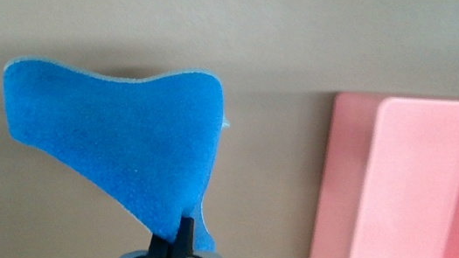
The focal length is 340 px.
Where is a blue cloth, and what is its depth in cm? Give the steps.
Pixel: (140, 137)
Endpoints: (33, 146), (213, 161)
Apparent span = √((213 - 33)² + (161 - 146)²) = 181 px
Actual span ≈ 9.0 cm
Distance = focal length · actual span / apparent span = 340 · 9.0 / 181 = 16.9 cm
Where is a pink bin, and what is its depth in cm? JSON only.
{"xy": [392, 253], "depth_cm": 51.4}
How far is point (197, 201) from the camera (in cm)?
15.6
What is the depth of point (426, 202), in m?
0.500
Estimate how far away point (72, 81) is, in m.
0.190
